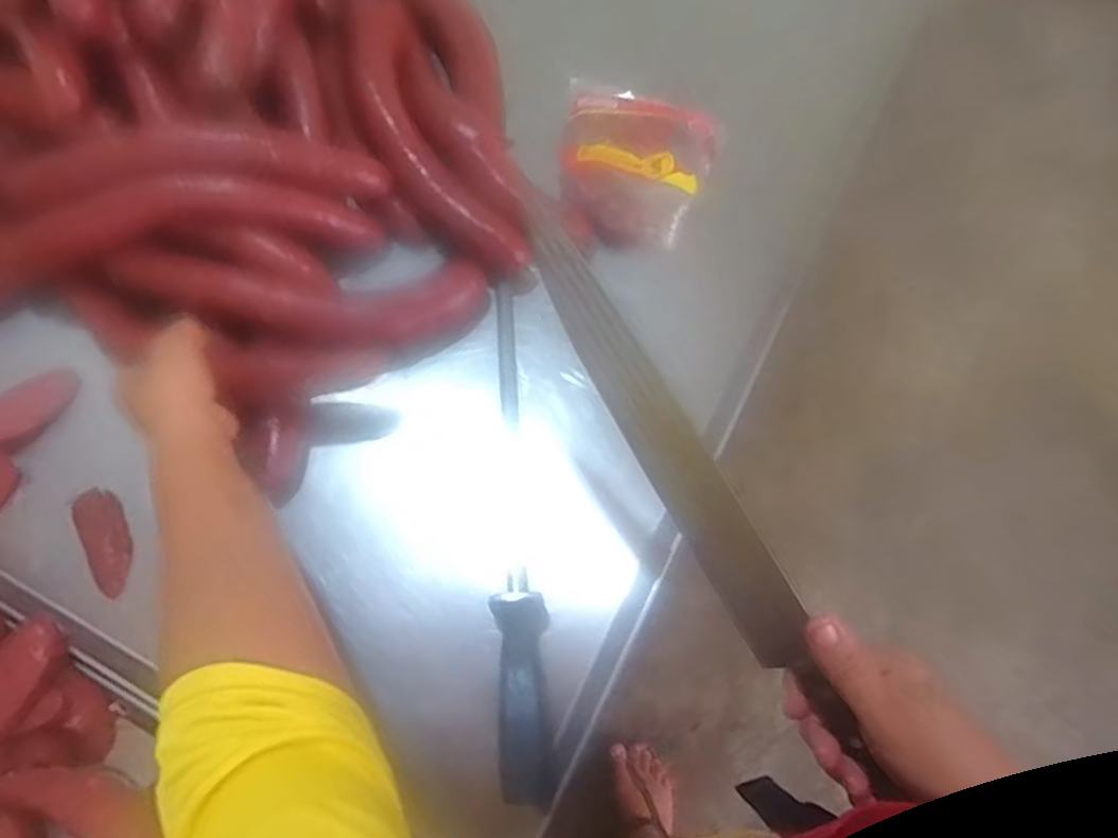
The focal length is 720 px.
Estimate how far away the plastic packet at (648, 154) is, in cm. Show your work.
Edge pixels: (631, 91), (631, 247)
Physical size ≈ 13.0 cm
Size in the image = 247 - 91 = 156 px
Distance from the camera = focal length × physical size / size in the image = 720 × 13.0 / 156 = 60.0 cm
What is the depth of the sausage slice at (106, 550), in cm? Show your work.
Edge pixels: (86, 490), (122, 593)
Physical size ≈ 7.7 cm
Size in the image = √((122 - 86)² + (593 - 490)²) = 109 px
Distance from the camera = focal length × physical size / size in the image = 720 × 7.7 / 109 = 50.9 cm
